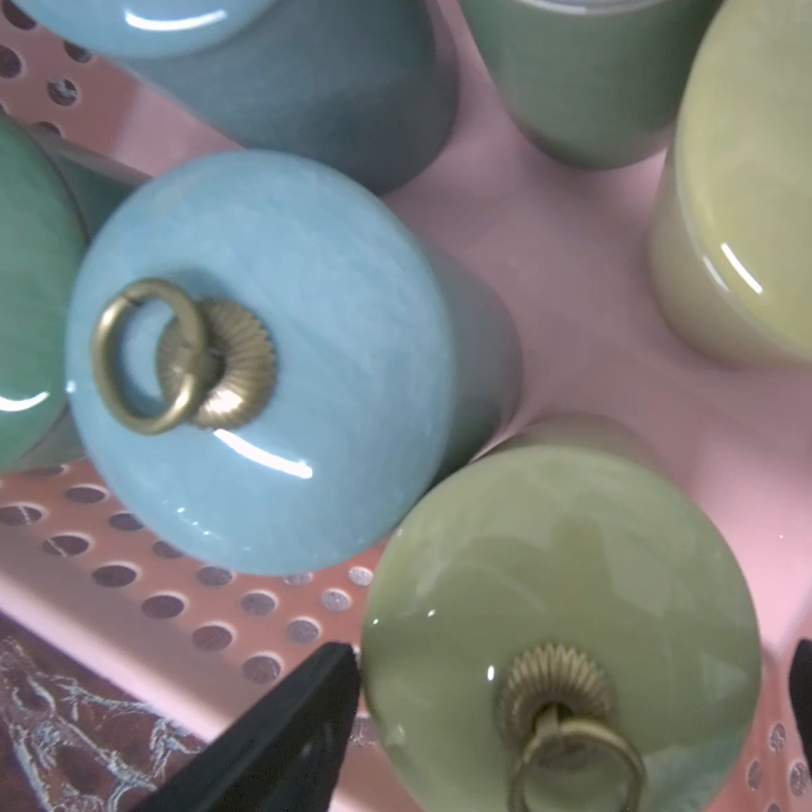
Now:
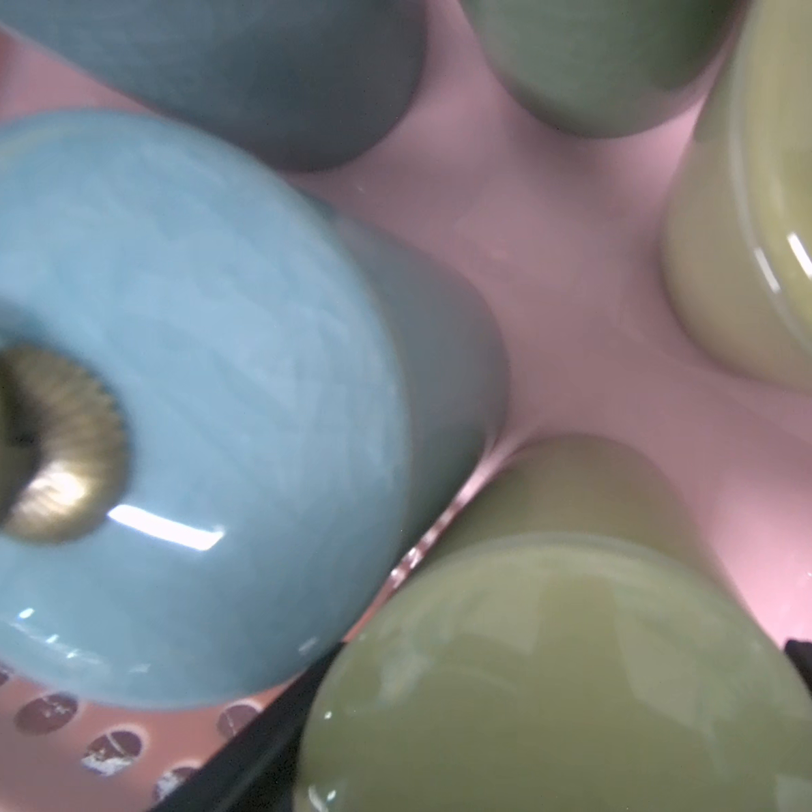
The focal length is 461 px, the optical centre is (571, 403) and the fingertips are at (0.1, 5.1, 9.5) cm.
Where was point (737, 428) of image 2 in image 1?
[718, 415]
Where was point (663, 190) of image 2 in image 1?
[648, 211]
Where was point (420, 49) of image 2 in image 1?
[454, 102]
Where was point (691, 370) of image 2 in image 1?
[678, 366]
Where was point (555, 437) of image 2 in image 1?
[560, 414]
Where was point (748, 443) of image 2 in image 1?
[727, 428]
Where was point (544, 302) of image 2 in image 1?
[553, 305]
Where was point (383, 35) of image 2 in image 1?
[427, 92]
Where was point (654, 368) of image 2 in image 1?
[646, 363]
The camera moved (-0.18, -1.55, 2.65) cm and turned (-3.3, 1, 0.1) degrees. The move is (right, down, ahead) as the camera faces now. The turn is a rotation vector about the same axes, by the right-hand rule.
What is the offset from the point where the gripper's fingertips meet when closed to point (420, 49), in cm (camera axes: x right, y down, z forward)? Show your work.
Match in image 1: (454, 102)
Lens distortion: small
With the camera's turn undone = (454, 102) rotated by (3.3, -1, -0.1) degrees = (440, 61)
Parallax in x = 440 - 420 = 20 px
Pixels from centre = 440 - 571 = -131 px
Depth = (focal length * move right - pixels from centre * move ahead) / parallax = (461 * (-0.18) - (-131) * 2.65) / 20 = (-82.98 - (-347.15)) / 20 = 264.17 / 20 = 13.2 cm
Right of the camera ≈ -4.3 cm
Down from the camera ≈ -9.5 cm
From the fingertips = (right, down, depth) - fingertips = (-4.3, -9.5, 13.2) - (0.1, 5.1, 9.5) = (-4.4, -14.6, 3.7) cm
Between the fingers? no
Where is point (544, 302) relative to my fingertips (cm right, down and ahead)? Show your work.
Match in image 1: (553, 305)
Lens distortion: small
With the camera's turn undone = (553, 305) rotated by (3.3, -1, -0.1) degrees = (544, 277)
Parallax in y = 277 - 302 = -25 px
Pixels from centre = 277 - 403 = -126 px
Depth = (focal length * move down - pixels from centre * move ahead) / parallax = (461 * (-1.55) - (-126) * 2.65) / (-25) = (-714.55 - (-333.9)) / (-25) = -380.65 / (-25) = 15.2 cm
Right of the camera ≈ -0.9 cm
Down from the camera ≈ -3.1 cm
From the fingertips = (right, down, depth) - fingertips = (-0.9, -3.1, 15.2) - (0.1, 5.1, 9.5) = (-1.0, -8.2, 5.7) cm
Between the fingers? no
